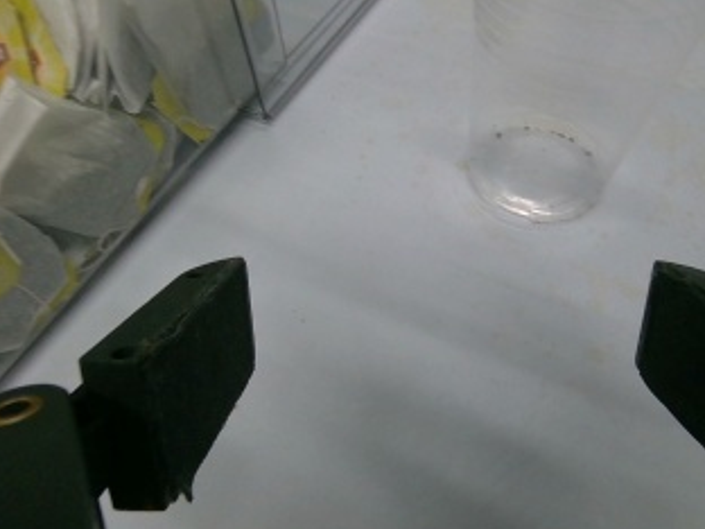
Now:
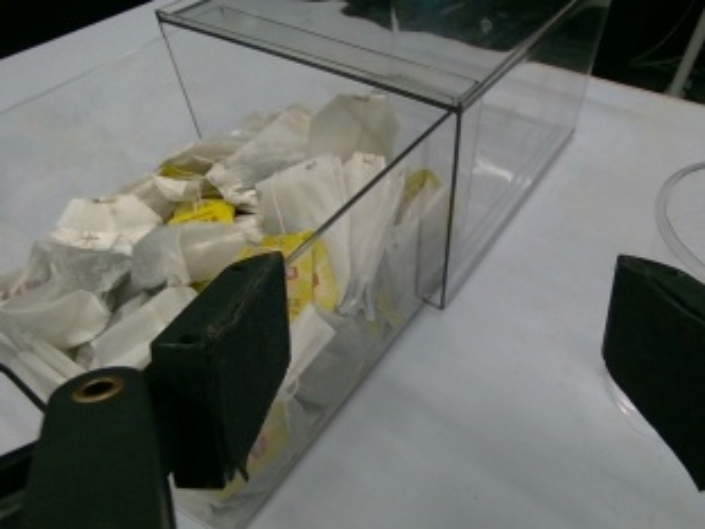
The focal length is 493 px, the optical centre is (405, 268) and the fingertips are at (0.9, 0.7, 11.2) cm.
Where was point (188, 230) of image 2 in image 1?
out of view
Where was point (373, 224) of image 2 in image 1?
out of view
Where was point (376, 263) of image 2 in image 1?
[118, 25]
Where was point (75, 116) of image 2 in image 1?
out of view
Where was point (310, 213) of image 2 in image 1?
out of view
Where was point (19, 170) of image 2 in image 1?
out of view
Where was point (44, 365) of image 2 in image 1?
out of view
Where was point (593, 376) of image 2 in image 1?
[454, 171]
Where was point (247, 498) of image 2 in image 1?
out of view
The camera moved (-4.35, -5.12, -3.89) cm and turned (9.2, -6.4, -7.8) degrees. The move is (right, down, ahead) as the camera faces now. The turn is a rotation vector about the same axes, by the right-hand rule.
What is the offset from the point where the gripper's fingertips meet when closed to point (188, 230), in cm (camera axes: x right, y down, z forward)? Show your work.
Match in image 1: out of view, so can't triangulate
Depth ≈ 16.1 cm
Right of the camera = (x − centre x) × depth ÷ focal length = (188 − 405) × 16.1 ÷ 493 = -7.1 cm
Down from the camera = (y − centre y) × depth ÷ focal length = (230 − 268) × 16.1 ÷ 493 = -1.2 cm
From the fingertips = (right, down, depth) − fingertips = (-7.1, -1.2, 16.1) − (0.9, 0.7, 11.2) = (-8.0, -1.9, 4.9) cm
Between the fingers? no
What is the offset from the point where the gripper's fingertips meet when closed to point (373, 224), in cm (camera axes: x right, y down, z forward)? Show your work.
Match in image 1: out of view, so can't triangulate
Depth ≈ 16.6 cm
Right of the camera = (x − centre x) × depth ÷ focal length = (373 − 405) × 16.6 ÷ 493 = -1.1 cm
Down from the camera = (y − centre y) × depth ÷ focal length = (224 − 268) × 16.6 ÷ 493 = -1.5 cm
From the fingertips = (right, down, depth) − fingertips = (-1.1, -1.5, 16.6) − (0.9, 0.7, 11.2) = (-2.0, -2.2, 5.4) cm
Between the fingers? no
